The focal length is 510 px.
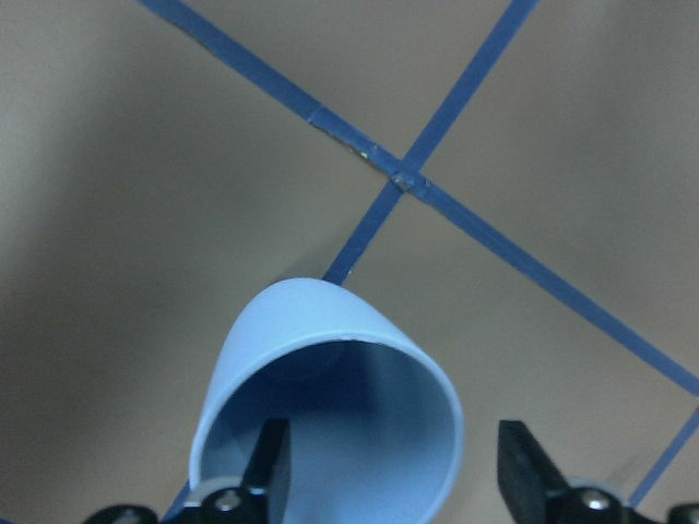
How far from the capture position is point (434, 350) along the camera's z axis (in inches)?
11.51

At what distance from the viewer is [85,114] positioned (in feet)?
0.752

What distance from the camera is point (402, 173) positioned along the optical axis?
0.877ft

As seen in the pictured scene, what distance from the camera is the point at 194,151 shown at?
0.243 m

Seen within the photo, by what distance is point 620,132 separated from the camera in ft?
0.959

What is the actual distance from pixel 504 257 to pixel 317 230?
0.109 m

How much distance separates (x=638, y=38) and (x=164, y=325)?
30.1cm

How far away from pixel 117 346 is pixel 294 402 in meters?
0.092

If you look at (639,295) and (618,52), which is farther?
(639,295)

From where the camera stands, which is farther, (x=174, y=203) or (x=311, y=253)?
(x=311, y=253)

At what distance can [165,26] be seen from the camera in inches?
9.02

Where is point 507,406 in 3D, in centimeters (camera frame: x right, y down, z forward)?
(9.6, 8.8, 31.2)

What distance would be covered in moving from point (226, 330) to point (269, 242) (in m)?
0.051

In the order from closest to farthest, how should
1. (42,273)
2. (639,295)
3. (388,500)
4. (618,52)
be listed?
(388,500)
(42,273)
(618,52)
(639,295)

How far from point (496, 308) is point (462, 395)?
5.6 cm

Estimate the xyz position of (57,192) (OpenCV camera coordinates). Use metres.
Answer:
(-0.136, -0.033, 0.233)

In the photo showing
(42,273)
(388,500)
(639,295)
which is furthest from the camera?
(639,295)

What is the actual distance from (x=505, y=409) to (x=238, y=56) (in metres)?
0.250

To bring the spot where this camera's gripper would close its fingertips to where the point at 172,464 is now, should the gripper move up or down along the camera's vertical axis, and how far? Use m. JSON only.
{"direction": "down", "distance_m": 0.050}

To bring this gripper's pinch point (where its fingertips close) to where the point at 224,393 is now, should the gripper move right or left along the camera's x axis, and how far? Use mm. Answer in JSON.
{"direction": "left", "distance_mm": 52}

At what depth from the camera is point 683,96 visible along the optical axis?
0.975 feet

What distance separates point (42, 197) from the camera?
0.232 meters

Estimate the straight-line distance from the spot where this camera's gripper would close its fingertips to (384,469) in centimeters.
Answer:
4.6

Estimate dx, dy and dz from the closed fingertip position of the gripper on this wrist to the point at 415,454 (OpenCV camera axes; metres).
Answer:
(0.012, 0.015, 0.032)

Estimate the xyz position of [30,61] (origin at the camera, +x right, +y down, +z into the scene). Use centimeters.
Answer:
(-14.1, -8.9, 22.0)

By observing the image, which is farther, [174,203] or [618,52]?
[618,52]

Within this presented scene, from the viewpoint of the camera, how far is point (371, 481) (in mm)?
199
